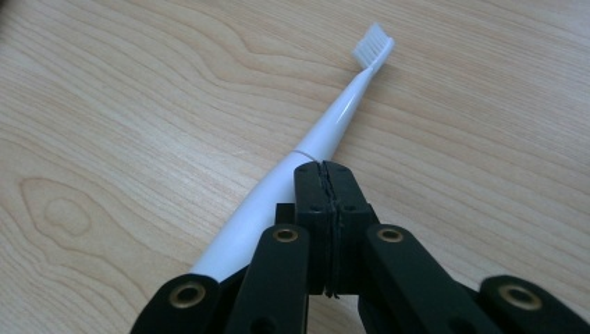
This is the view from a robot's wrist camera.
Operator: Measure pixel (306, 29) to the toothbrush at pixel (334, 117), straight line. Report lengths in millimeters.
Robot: Around 73 mm, point to point.
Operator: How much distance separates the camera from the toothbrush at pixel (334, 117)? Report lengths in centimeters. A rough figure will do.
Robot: Around 13 cm.
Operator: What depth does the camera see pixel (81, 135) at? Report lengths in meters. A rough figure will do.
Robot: The camera is 0.15 m from pixel (81, 135).
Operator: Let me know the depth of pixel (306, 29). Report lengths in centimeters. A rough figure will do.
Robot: Roughly 17 cm from the viewpoint.
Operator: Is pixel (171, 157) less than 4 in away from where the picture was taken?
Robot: no
